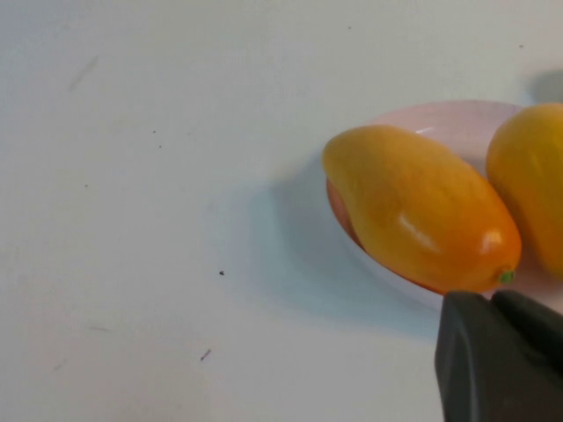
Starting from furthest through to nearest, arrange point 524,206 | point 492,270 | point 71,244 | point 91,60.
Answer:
1. point 91,60
2. point 71,244
3. point 524,206
4. point 492,270

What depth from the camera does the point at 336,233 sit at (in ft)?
0.998

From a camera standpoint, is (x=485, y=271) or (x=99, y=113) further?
(x=99, y=113)

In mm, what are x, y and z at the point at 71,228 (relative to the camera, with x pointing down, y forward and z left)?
(3, 312, 120)

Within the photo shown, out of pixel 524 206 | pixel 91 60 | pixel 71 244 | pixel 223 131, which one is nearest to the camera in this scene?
pixel 524 206

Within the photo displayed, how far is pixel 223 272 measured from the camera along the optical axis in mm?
286

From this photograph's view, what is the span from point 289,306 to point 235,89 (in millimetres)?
218

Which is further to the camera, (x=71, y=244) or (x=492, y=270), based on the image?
(x=71, y=244)

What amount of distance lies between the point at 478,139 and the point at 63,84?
1.049 ft

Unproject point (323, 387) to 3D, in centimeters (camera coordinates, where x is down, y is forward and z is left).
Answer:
(7.3, 23.6, -2.0)

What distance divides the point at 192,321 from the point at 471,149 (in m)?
0.216

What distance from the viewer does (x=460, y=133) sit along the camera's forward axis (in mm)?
361

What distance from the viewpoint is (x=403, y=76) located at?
429 millimetres

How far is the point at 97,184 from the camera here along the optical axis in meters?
0.341

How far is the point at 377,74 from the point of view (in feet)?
1.422

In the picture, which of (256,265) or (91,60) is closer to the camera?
(256,265)

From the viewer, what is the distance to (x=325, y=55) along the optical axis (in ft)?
1.502

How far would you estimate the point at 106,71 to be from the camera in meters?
0.446

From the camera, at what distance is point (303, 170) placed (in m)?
0.347

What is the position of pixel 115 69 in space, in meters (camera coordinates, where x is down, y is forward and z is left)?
(-0.129, 0.450, 0.136)

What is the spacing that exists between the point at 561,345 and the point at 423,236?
0.146 metres

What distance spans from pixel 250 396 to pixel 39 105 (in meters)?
0.295

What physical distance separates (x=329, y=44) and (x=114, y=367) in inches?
13.46
